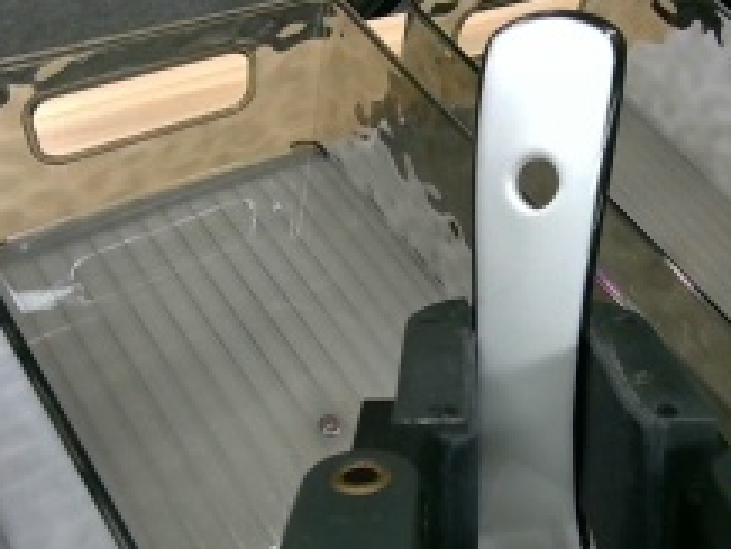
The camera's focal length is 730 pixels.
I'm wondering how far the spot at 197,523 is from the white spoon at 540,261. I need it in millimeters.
approx. 186 millimeters
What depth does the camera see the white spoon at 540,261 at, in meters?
approx. 0.088 meters
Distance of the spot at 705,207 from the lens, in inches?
approx. 14.4 inches
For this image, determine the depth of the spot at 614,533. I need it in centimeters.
approx. 7.5 centimeters
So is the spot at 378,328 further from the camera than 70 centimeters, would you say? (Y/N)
N
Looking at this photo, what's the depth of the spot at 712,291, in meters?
approx. 0.329 meters
